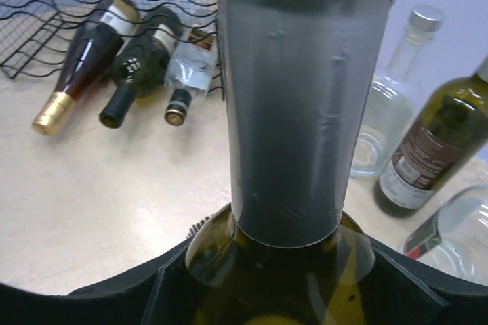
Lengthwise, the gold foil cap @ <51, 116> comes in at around 6.7 cm.
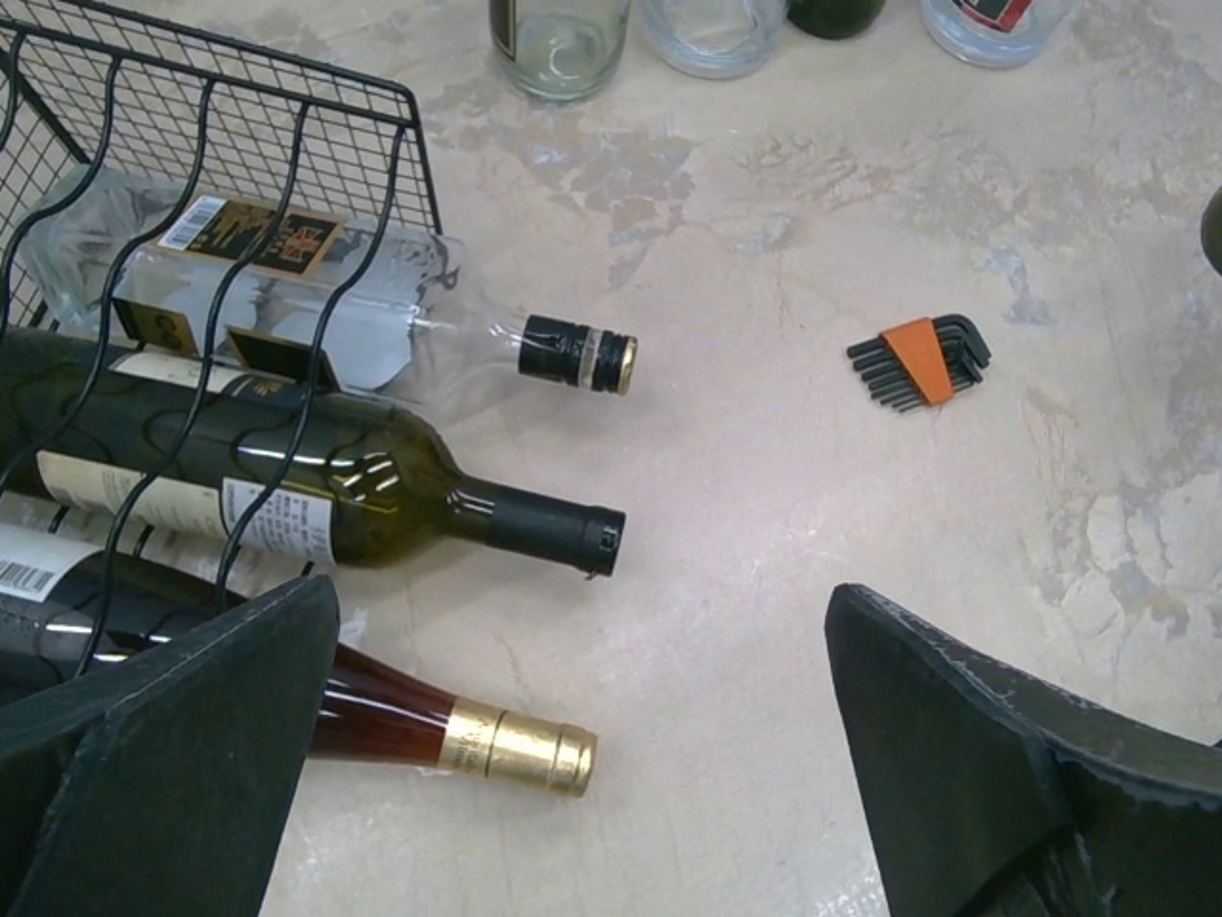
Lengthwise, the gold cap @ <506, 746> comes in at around 6.1 cm.
